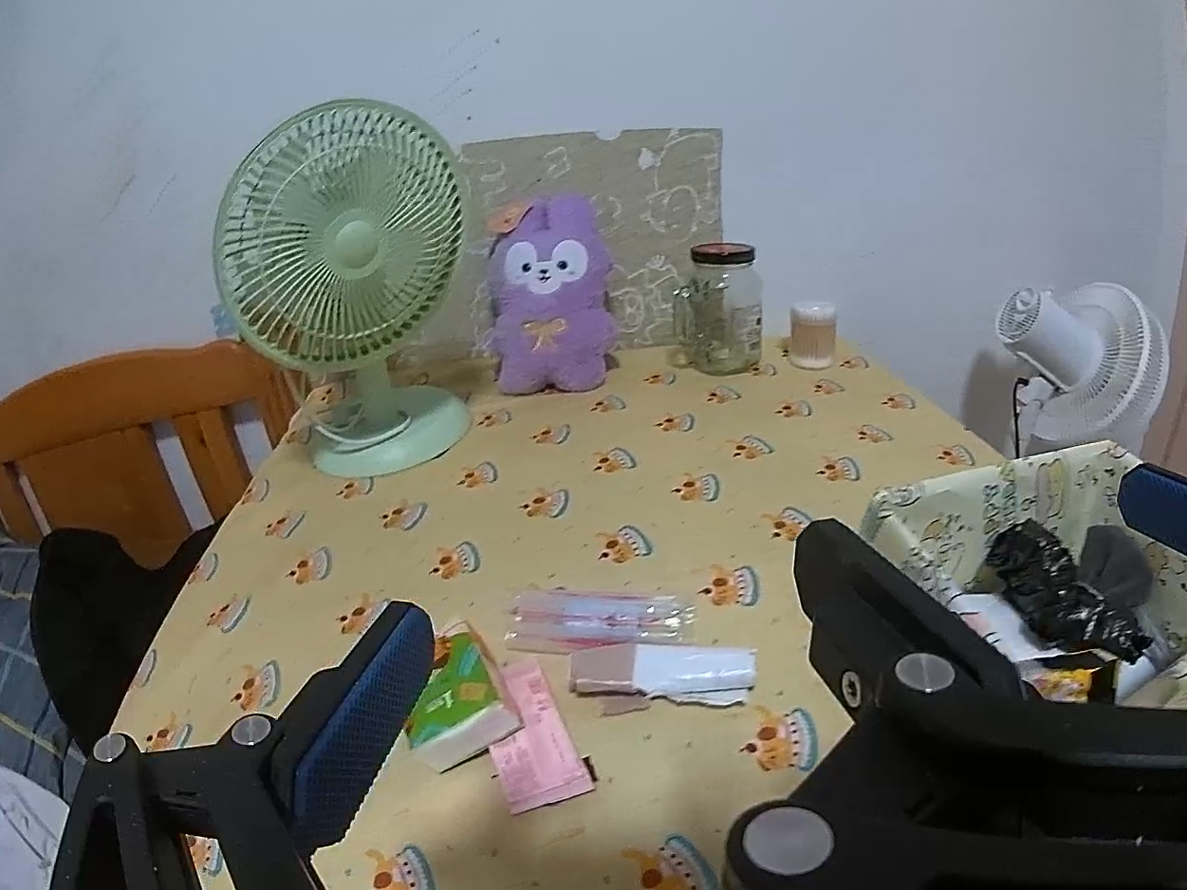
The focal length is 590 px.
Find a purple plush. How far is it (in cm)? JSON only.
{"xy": [554, 295], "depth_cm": 60.3}
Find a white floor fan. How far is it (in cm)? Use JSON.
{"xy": [1085, 367], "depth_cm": 69.2}
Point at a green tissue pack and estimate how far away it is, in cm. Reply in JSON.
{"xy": [459, 694], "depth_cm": 24.5}
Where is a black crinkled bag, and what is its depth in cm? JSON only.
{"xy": [1055, 593], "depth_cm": 24.2}
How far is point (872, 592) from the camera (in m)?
0.08
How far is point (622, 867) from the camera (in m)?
0.20
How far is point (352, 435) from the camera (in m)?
0.51
